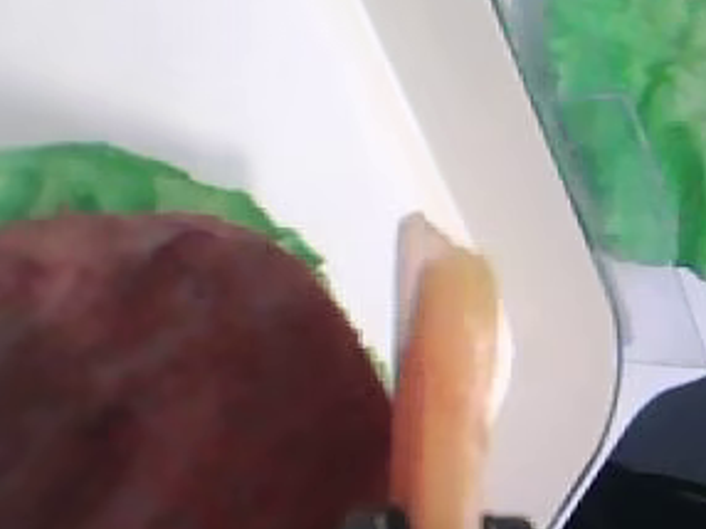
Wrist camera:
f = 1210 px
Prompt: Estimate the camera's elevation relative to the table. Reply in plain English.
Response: The camera is 16.9 cm above the table.

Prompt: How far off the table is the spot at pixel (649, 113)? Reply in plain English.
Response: Measured up from the table, the spot at pixel (649, 113) is at 1.7 cm.

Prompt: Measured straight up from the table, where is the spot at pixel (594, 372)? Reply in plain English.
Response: Relative to the table, the height of the spot at pixel (594, 372) is 2.0 cm.

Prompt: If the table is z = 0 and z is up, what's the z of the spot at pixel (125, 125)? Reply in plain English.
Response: Measured up from the table, the spot at pixel (125, 125) is at 0.0 cm.

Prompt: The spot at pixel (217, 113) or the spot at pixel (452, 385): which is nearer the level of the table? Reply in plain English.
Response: Of the spot at pixel (217, 113) and the spot at pixel (452, 385), the spot at pixel (217, 113) is lower.

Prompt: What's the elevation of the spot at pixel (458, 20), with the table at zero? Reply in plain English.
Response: Measured up from the table, the spot at pixel (458, 20) is at 1.7 cm.

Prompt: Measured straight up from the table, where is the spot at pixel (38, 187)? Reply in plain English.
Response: Relative to the table, the height of the spot at pixel (38, 187) is 2.2 cm.

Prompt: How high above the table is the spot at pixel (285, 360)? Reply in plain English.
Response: Relative to the table, the height of the spot at pixel (285, 360) is 4.7 cm.

